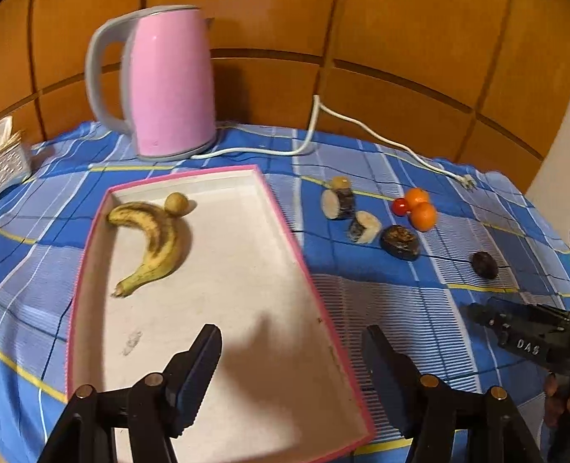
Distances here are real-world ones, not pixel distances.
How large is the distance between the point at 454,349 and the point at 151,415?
24.5 cm

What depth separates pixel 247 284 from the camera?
0.696 feet

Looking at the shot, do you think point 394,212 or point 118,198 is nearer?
point 118,198

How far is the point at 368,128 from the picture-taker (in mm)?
466

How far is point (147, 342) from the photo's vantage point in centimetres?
16.0

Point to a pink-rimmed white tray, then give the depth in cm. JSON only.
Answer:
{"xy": [289, 240], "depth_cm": 22.0}

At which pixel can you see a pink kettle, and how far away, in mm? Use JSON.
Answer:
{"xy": [167, 82], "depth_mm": 275}

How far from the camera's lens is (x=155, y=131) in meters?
0.313

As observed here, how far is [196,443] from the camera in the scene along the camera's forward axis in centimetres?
11.3

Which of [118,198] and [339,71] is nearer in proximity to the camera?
[118,198]

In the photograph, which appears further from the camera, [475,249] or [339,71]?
[339,71]

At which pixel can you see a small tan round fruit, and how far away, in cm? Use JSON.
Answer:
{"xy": [176, 204], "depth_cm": 25.2}

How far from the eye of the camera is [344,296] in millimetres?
215

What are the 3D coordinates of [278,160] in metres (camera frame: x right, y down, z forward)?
(-0.011, -0.107, 0.376)

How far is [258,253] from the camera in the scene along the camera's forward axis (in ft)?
0.785

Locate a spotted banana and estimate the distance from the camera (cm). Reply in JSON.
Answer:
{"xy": [155, 240], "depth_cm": 20.7}

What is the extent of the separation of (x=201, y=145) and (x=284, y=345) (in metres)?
0.315

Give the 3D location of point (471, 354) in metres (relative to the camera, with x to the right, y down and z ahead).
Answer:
(0.184, 0.114, 0.180)

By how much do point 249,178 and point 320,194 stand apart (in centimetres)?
9.5

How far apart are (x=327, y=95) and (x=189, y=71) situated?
293 millimetres

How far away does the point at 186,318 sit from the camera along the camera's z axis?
181mm
